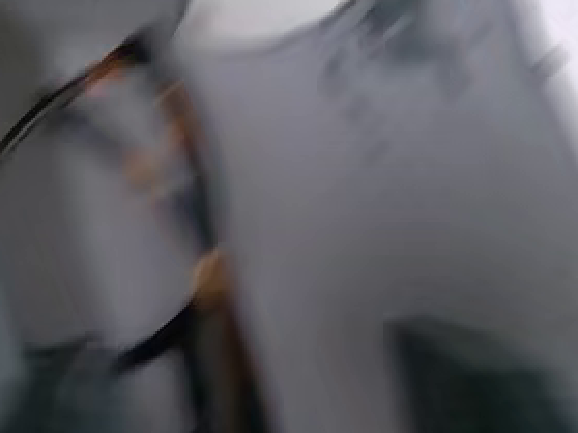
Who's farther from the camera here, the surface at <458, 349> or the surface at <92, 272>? surface at <92, 272>
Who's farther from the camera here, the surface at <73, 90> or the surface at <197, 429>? surface at <73, 90>
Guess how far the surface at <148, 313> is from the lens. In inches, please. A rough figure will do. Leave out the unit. 6
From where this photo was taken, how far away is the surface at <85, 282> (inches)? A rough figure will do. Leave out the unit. 6
